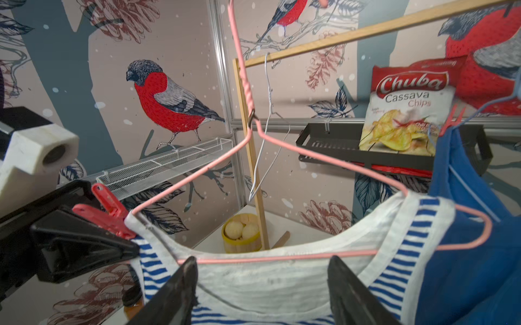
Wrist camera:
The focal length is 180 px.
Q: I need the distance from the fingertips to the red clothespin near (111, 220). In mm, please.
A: about 161 millimeters
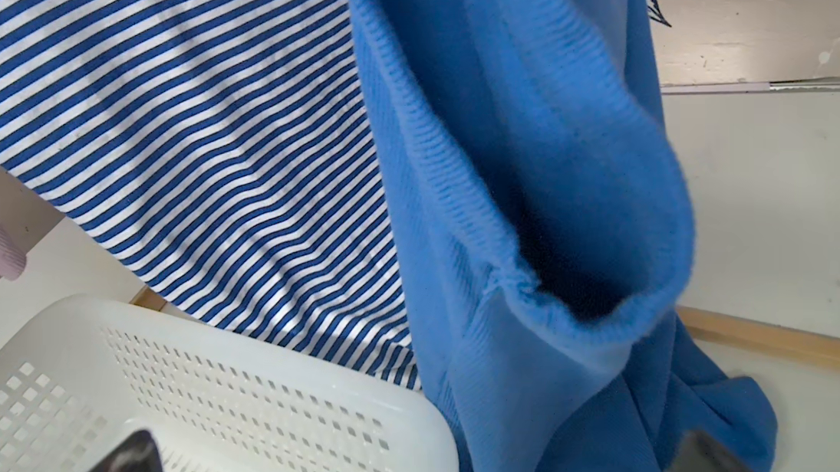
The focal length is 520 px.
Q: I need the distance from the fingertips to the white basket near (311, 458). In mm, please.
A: about 261 millimeters
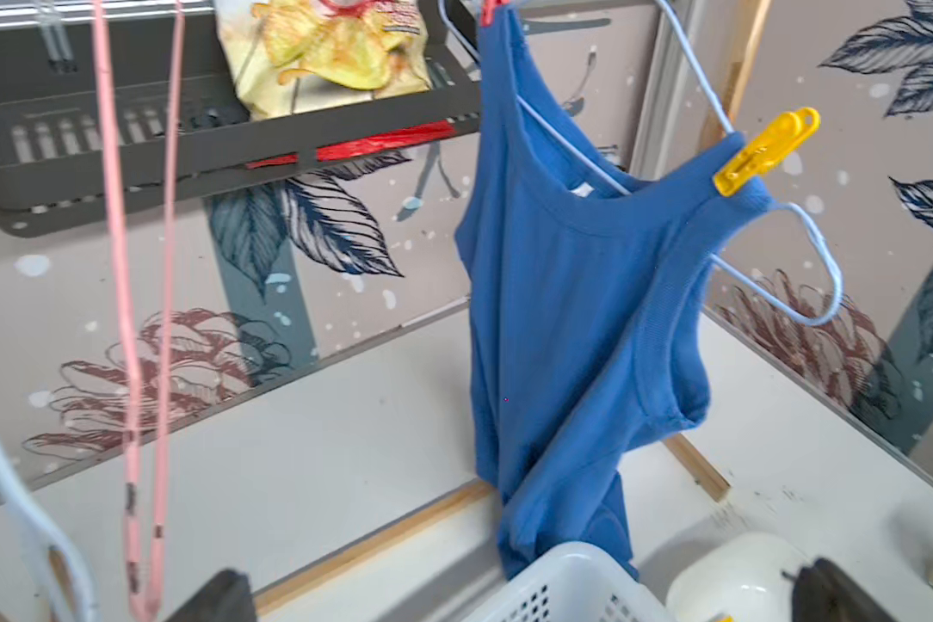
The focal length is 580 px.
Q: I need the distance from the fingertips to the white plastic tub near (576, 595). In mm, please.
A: about 433 millimeters
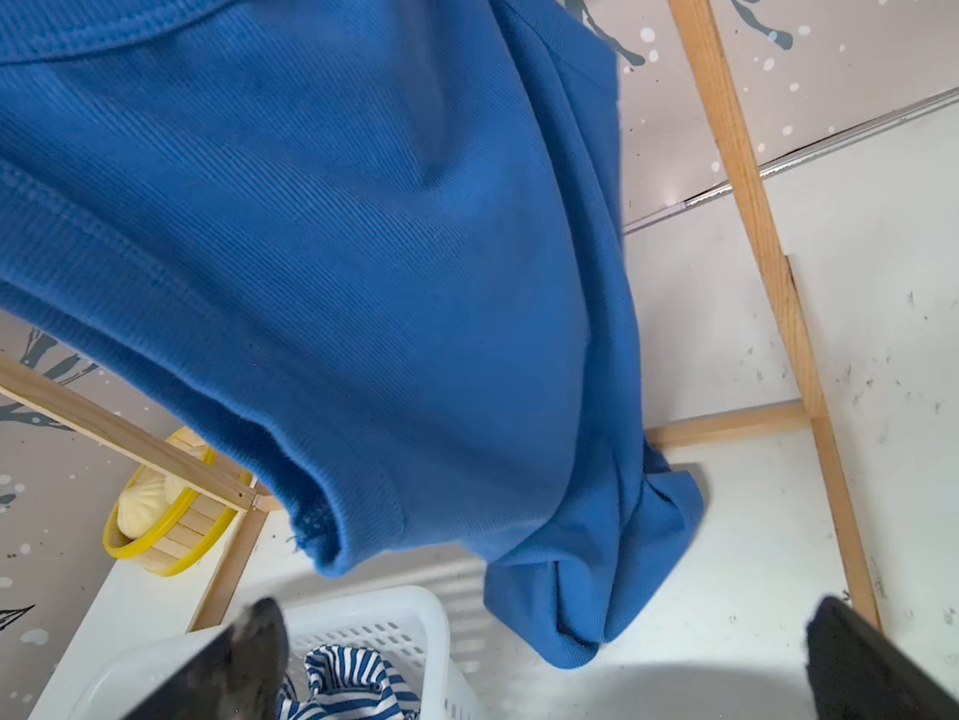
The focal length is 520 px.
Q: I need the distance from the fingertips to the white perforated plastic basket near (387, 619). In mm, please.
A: about 269 millimeters
